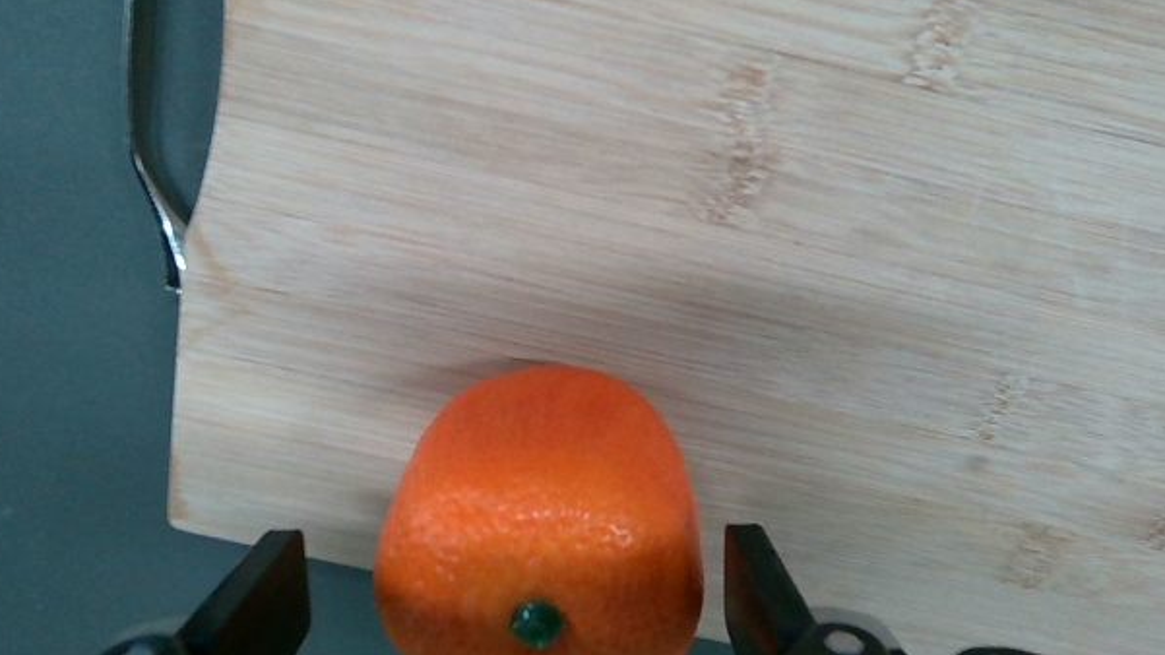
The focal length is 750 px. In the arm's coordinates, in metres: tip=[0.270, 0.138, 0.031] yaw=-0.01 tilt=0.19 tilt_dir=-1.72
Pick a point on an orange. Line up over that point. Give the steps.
Orange: at (539, 539)
Going straight down, the gripper lands at: (518, 579)
Error right in the picture: about 0.008 m
Error up in the picture: about 0.027 m
Picture right, in the arm's axes = (cos(yaw), sin(yaw)) = (cos(-0.01), sin(-0.01)) = (1.000, -0.010)
Picture up, in the arm's axes = (-sin(yaw), cos(yaw)) = (0.010, 1.000)
Move = error right * picture right + error up * picture up = 0.008 * (1.000, -0.010) + 0.027 * (0.010, 1.000) = (0.008, 0.027) m
Target = tip + move = (0.270, 0.138) + (0.008, 0.027) = (0.278, 0.165) m
Length of the move = sqrt(0.008^2 + 0.027^2) = 0.028 m
Lined up already (within 0.02 m)? 0.028 >= 0.02, so no
